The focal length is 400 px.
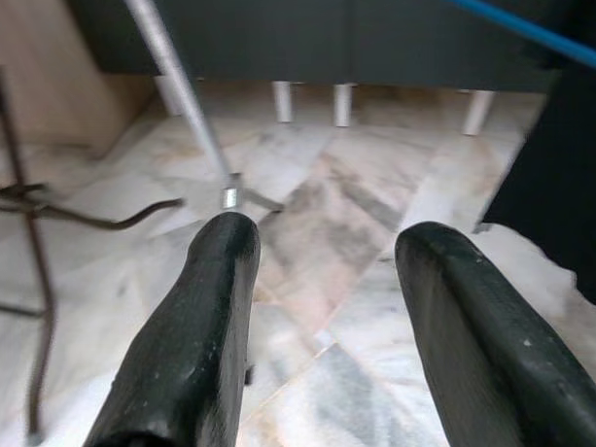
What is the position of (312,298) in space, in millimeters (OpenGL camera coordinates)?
(34, -168, -886)

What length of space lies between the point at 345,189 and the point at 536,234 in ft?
1.578

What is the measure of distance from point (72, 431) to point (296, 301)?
49.7 cm

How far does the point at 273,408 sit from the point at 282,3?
0.869 meters

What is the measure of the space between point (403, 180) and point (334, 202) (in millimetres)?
204

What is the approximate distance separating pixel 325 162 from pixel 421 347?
1.078 m

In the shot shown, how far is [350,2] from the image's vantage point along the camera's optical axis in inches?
33.85

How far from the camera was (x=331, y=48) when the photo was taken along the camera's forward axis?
951 millimetres

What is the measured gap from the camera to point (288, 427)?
73.3cm

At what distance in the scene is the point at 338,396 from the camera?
0.758 meters

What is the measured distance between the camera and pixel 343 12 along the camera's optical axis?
2.883 ft

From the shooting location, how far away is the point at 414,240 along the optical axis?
0.096 meters

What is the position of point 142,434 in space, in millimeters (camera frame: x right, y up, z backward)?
(-25, -34, -64)

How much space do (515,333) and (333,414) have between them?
0.761m

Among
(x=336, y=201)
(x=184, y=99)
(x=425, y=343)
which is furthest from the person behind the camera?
(x=336, y=201)

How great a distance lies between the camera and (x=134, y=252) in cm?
98.8

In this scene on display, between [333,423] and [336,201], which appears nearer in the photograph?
[333,423]

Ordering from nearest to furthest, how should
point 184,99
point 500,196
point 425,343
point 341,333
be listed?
point 425,343, point 184,99, point 500,196, point 341,333

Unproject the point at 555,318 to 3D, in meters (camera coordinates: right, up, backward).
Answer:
(0.563, -0.207, -0.849)

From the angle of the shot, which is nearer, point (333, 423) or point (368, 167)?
point (333, 423)

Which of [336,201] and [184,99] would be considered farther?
[336,201]

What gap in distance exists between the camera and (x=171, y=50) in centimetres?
45.5

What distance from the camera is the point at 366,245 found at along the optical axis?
0.964 meters
